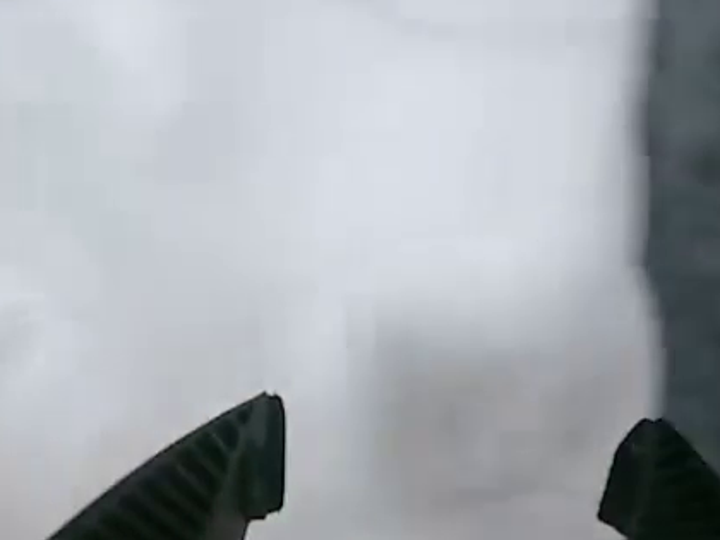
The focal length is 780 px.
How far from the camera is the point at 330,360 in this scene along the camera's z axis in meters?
0.18

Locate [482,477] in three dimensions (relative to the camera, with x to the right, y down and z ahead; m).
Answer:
(0.032, 0.054, 0.203)

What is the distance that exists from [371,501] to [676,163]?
10.9cm

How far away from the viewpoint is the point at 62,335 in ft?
0.56

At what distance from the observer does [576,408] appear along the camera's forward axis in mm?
201

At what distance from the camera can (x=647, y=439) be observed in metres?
0.12

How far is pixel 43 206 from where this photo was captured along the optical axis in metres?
0.16

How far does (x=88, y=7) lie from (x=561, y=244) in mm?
114

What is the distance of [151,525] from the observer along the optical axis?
3.81 inches

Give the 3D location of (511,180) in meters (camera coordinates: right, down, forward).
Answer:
(0.033, -0.020, 0.176)

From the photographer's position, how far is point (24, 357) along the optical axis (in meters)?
0.17

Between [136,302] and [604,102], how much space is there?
111mm

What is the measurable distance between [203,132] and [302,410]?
0.231 feet

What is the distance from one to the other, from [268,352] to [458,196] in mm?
56

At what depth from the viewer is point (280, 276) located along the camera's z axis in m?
0.17

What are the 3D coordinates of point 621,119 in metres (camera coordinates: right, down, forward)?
(0.057, -0.033, 0.175)

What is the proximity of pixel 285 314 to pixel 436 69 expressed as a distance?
2.46 inches

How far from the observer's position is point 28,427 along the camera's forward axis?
17.8cm
